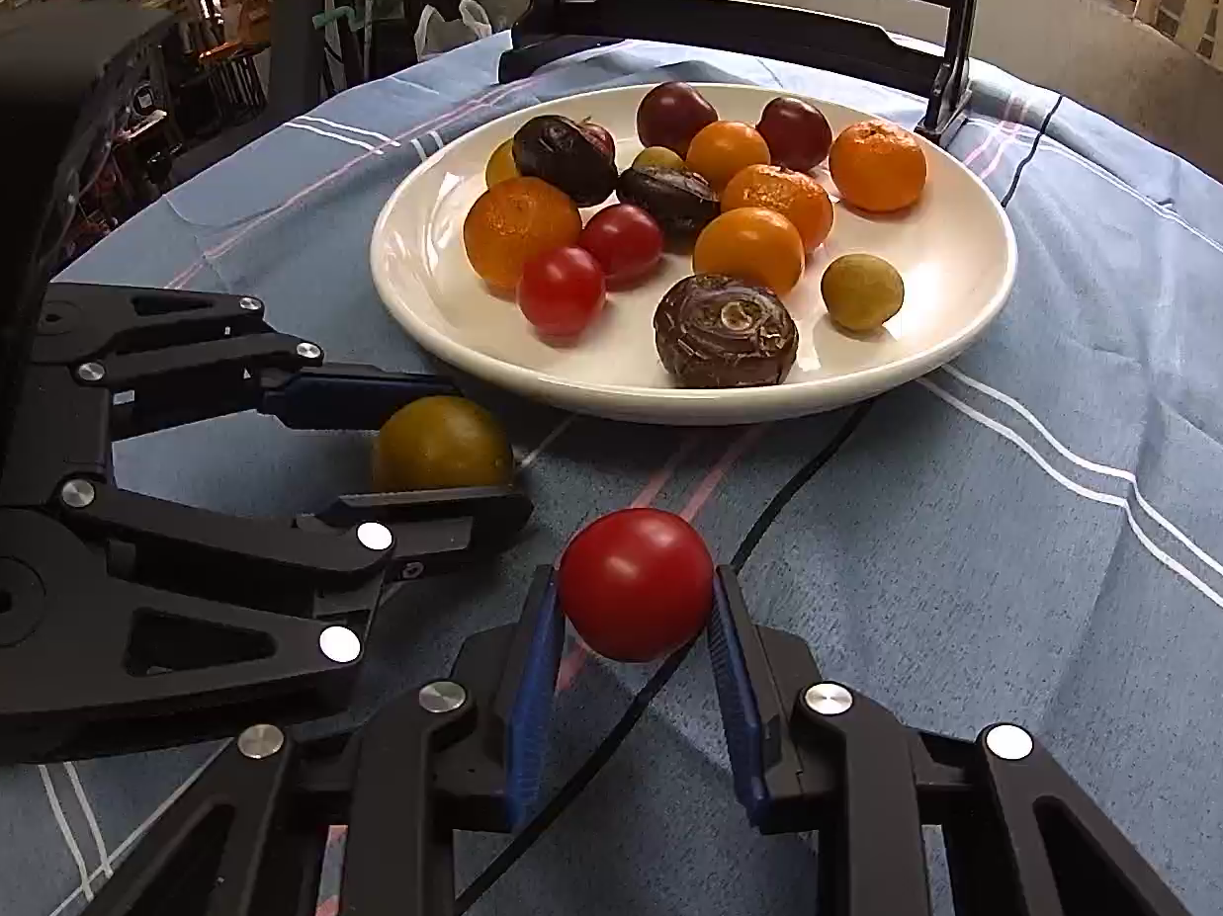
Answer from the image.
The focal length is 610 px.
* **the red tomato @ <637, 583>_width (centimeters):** 3.0
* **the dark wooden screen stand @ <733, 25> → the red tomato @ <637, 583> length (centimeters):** 42.7
